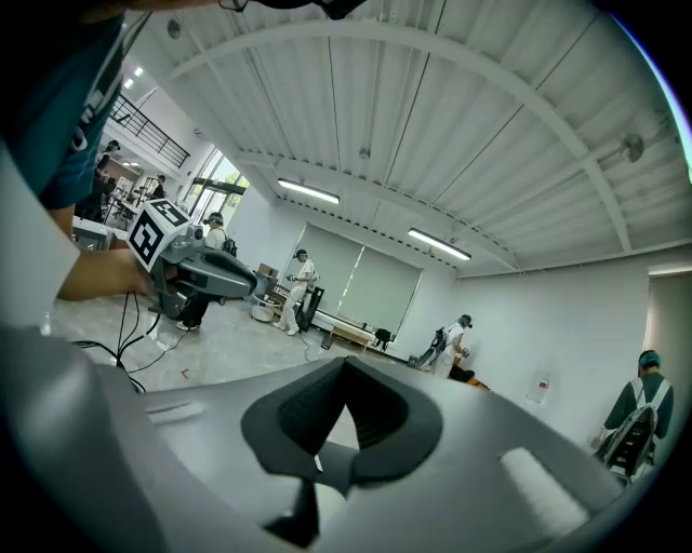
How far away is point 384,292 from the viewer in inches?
181.38

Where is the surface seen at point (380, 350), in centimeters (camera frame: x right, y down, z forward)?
(93.9, 212.9, 431.0)

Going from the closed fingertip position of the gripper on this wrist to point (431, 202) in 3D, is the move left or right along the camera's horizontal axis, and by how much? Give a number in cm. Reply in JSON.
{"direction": "right", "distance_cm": 132.9}

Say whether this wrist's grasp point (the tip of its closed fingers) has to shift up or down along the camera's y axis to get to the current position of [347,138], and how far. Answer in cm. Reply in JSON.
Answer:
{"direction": "up", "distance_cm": 177.3}

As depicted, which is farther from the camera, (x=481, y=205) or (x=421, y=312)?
(x=421, y=312)

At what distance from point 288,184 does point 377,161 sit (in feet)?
5.687

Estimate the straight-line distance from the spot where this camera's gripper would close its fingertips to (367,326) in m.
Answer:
4.732

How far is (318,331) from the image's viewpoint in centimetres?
428.8

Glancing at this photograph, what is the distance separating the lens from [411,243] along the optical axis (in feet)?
13.687

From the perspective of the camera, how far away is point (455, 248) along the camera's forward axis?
2.557m

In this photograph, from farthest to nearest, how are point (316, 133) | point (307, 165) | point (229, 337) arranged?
point (307, 165)
point (229, 337)
point (316, 133)

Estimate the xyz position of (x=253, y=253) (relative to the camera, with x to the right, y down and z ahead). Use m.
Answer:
(-2.845, -0.663, 4.593)

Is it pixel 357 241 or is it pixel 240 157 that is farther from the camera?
pixel 357 241

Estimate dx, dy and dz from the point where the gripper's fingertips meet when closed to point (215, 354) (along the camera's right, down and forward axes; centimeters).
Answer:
(-160.7, 93.5, 147.5)

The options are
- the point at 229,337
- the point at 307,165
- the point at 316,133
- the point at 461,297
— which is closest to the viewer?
the point at 316,133

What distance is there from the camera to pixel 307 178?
9.774 feet

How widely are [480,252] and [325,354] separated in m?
3.833

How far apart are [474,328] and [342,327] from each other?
3.251m

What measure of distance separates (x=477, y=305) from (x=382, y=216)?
3090 mm

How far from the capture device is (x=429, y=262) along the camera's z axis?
14.750 feet

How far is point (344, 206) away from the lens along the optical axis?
3691 mm

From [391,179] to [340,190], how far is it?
1.229m

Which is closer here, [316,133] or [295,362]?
[316,133]

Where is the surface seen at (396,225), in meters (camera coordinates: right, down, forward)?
(1.130, -1.134, 3.554)

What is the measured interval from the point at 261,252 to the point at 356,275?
2950 millimetres

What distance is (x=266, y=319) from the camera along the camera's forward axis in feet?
10.785

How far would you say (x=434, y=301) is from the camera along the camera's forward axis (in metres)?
4.432
